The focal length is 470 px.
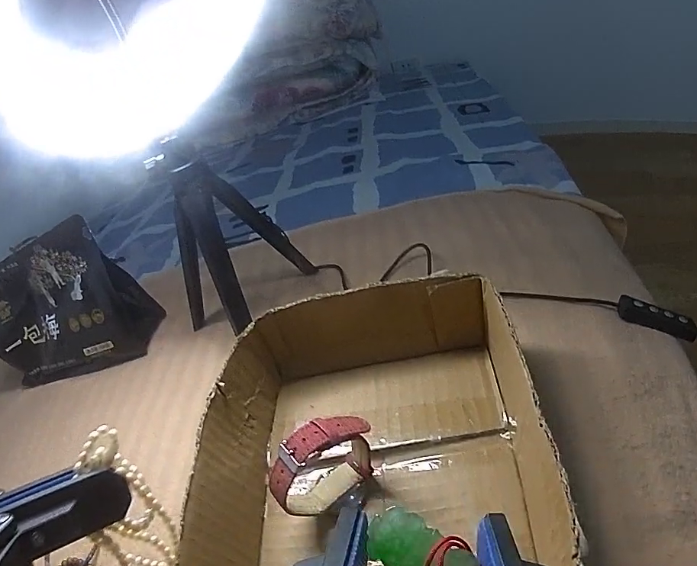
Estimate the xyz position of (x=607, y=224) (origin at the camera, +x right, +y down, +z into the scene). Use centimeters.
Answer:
(27.1, -7.6, 44.9)

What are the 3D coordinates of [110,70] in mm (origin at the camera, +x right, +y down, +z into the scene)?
(-180, -169, 296)

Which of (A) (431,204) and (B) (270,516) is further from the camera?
(A) (431,204)

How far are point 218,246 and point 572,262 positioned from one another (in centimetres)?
29.9

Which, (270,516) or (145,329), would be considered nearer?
(270,516)

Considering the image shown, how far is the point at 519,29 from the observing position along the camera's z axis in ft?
4.406

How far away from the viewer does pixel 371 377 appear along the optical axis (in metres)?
0.324

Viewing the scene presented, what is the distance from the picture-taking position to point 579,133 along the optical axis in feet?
4.934

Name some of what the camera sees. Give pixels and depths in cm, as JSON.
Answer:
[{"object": "bumpy green jade pendant", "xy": [405, 542], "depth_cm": 10.7}, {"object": "dark red watch strap", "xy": [321, 439], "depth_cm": 22.3}]

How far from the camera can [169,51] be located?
0.919ft

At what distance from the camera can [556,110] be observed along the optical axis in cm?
148.7

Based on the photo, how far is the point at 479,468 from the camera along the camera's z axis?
0.795ft

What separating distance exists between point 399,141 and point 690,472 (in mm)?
690

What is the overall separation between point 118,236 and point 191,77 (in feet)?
2.171

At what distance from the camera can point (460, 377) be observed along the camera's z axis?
300mm

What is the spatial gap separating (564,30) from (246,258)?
1407 millimetres

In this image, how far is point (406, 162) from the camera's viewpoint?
0.689 meters

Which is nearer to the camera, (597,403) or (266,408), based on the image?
(597,403)
